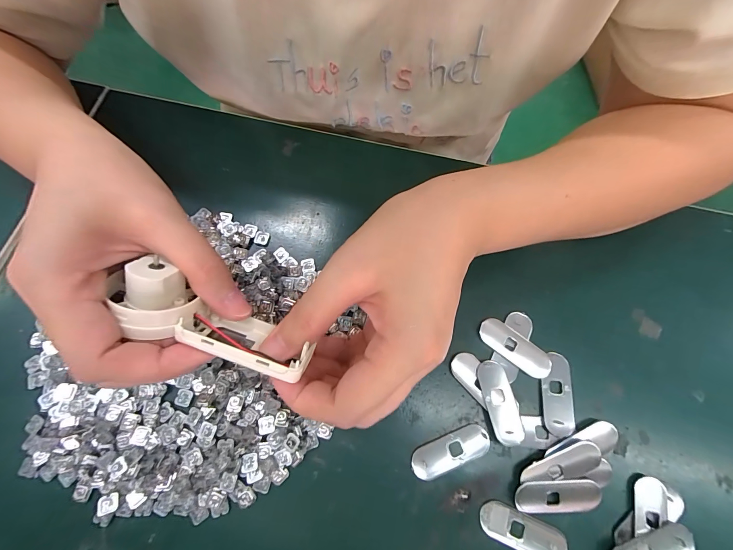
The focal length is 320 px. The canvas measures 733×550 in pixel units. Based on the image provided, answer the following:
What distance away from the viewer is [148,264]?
0.140m

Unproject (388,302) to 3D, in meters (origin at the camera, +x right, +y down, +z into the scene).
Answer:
(0.009, 0.011, 0.129)

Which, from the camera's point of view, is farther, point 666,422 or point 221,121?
point 221,121

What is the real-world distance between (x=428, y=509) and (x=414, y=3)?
295 millimetres

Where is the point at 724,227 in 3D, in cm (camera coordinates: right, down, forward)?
(26.8, -3.5, 24.0)

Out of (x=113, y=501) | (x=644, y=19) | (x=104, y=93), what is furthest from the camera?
(x=104, y=93)

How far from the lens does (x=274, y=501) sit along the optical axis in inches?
7.58

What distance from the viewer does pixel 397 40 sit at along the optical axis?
0.662 feet

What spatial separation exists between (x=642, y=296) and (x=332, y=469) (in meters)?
0.245

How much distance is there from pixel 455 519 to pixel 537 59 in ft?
0.945

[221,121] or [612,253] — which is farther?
[221,121]

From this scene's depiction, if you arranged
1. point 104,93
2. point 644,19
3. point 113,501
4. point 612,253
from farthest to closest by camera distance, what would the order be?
point 104,93, point 612,253, point 113,501, point 644,19

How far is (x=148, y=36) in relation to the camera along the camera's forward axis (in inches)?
8.47

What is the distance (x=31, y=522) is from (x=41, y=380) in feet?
0.266

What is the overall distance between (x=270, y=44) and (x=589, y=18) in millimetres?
188

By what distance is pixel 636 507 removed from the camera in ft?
0.625

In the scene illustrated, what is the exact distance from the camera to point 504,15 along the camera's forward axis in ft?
0.573

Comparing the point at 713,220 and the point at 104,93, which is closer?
the point at 713,220

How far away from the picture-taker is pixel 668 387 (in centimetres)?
21.3

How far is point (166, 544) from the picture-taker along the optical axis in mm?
185

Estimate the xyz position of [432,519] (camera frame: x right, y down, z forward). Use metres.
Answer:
(0.039, 0.145, 0.190)

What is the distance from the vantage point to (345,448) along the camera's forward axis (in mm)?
202

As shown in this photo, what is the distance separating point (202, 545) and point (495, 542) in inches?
6.73
